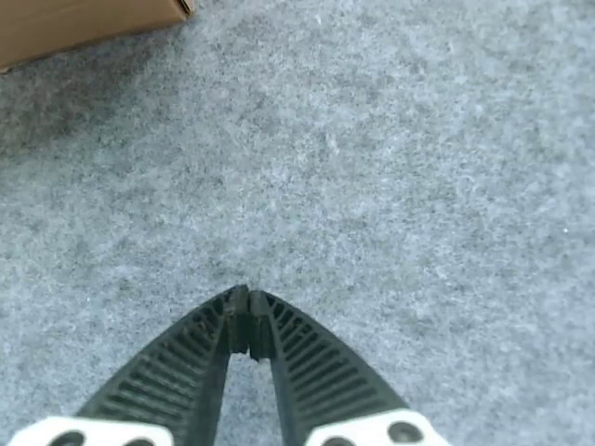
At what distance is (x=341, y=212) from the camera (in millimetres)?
136

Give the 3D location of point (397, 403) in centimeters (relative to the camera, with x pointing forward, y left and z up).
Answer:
(8.2, -2.0, -3.6)

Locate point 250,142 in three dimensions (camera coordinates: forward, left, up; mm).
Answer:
(144, 14, 25)

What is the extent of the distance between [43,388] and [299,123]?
125 mm

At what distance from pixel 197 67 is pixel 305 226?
70 millimetres

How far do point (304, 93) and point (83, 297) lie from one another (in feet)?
0.338

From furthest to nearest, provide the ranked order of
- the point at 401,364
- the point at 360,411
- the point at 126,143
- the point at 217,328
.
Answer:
the point at 126,143, the point at 401,364, the point at 217,328, the point at 360,411

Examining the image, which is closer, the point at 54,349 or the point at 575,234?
the point at 575,234

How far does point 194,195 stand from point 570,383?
0.415 ft

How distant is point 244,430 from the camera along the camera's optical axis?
0.430 ft

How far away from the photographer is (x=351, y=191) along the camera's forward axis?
13.6 centimetres

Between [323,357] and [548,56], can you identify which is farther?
[548,56]

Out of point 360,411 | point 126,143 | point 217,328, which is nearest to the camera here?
point 360,411

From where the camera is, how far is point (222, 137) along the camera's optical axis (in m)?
0.146

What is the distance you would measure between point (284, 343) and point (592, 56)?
12.7cm

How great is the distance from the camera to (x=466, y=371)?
12.4cm

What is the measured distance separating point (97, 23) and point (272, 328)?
12.2cm

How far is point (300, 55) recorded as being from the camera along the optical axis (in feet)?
0.477

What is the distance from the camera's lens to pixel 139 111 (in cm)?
15.4

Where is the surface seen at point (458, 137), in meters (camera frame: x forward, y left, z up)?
(0.133, -0.052, 0.025)

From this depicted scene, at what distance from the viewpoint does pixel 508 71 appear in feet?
0.437

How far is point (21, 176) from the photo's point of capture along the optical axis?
15.8cm
